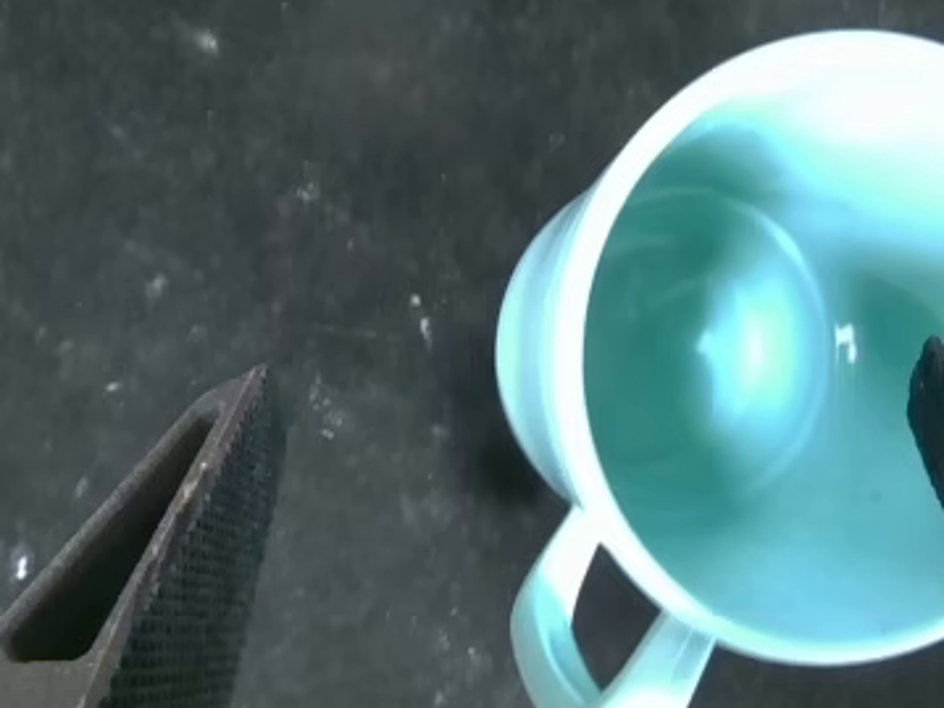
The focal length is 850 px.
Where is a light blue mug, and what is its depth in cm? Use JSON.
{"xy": [845, 209], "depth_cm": 14.6}
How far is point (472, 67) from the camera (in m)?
0.190
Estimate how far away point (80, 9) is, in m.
0.178
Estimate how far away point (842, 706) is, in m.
0.209
